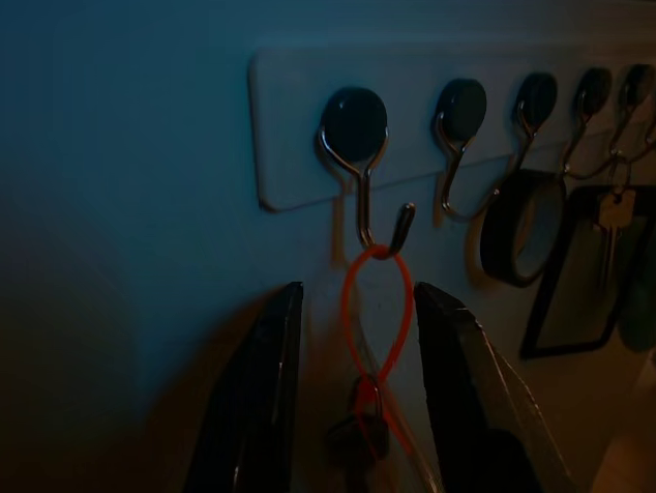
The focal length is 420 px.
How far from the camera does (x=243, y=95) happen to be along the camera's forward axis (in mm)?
94

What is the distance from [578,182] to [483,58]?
105mm

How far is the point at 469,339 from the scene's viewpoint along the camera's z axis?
0.262 feet

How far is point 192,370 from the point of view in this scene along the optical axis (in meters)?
0.11

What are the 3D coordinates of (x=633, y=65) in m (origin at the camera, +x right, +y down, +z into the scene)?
(0.141, -0.084, 0.190)

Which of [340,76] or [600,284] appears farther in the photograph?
[600,284]

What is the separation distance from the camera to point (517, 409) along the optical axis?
68 millimetres

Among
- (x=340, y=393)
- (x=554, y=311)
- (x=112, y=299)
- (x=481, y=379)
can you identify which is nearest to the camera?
(x=481, y=379)

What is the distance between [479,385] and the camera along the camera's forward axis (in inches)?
2.82

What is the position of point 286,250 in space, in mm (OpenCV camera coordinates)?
(-12, 1, 117)

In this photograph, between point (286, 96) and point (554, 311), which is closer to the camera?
point (286, 96)

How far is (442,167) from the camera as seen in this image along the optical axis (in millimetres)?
139

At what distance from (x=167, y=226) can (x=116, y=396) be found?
0.151ft

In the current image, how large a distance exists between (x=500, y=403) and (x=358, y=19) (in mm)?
93

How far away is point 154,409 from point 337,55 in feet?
0.34

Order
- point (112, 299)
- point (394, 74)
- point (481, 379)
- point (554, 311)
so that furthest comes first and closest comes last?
point (554, 311) > point (394, 74) > point (112, 299) > point (481, 379)

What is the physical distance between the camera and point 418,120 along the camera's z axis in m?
0.12

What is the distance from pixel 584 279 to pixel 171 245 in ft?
0.75

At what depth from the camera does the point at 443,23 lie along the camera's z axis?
12.1 cm

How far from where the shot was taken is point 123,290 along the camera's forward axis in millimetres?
95

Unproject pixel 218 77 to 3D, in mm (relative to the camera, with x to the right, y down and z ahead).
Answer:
(-24, -37, 90)

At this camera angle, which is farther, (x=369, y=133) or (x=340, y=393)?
(x=340, y=393)

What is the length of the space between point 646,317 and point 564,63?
0.19m
